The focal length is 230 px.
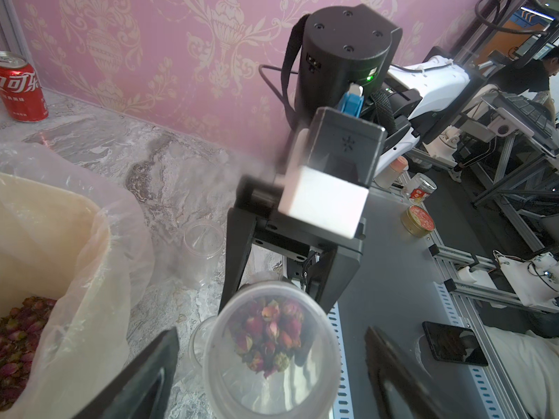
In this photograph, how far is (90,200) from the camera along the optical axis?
0.607ft

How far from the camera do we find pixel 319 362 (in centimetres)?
9.6

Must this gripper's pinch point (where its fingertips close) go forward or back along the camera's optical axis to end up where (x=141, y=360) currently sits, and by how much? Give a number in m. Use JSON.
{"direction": "back", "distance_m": 0.023}

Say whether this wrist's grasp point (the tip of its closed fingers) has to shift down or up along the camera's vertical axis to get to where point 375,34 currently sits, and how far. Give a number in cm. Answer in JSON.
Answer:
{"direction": "up", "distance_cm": 15.7}

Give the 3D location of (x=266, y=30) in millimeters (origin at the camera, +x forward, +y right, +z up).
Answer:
(546, -32, 394)

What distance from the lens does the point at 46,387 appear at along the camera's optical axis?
12.0cm

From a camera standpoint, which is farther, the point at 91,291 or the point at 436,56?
the point at 436,56

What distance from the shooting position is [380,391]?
8.6 centimetres

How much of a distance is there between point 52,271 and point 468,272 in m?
0.977

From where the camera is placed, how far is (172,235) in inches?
18.87

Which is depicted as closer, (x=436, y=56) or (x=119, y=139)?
(x=436, y=56)

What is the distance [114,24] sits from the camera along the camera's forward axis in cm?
53.5

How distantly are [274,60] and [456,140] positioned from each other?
104.4 centimetres

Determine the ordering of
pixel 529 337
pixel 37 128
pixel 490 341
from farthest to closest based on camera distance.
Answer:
pixel 529 337 > pixel 490 341 > pixel 37 128

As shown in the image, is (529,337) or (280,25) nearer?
(280,25)

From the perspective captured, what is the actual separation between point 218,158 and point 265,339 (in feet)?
2.014

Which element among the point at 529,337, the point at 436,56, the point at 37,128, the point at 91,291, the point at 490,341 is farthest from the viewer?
the point at 529,337

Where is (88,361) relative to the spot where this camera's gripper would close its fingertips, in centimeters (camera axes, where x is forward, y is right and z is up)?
(4.5, -11.4, -3.8)

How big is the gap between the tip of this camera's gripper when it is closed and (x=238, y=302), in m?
0.019

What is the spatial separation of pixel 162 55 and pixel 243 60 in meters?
0.205

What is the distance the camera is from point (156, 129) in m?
0.632

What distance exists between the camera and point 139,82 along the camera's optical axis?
62.7 cm

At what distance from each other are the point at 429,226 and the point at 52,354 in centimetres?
89.8

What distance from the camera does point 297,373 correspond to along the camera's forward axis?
97mm

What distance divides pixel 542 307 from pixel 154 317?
1084mm

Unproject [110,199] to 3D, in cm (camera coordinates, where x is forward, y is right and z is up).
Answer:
(19.2, -14.2, 0.7)

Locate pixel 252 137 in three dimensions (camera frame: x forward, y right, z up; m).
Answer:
(0.747, -0.088, 0.217)
